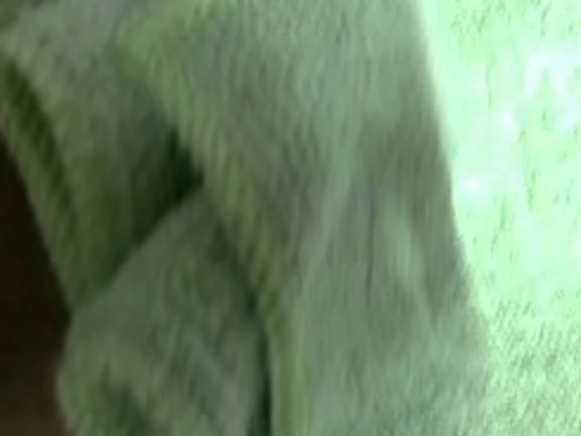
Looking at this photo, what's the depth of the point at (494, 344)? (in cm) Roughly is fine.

approximately 12 cm

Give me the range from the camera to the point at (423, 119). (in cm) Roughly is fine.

approximately 11 cm

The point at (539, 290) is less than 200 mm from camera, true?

yep

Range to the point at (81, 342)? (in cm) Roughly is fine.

approximately 8 cm

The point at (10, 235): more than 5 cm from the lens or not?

yep

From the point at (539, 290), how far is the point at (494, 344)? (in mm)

approximately 17 mm

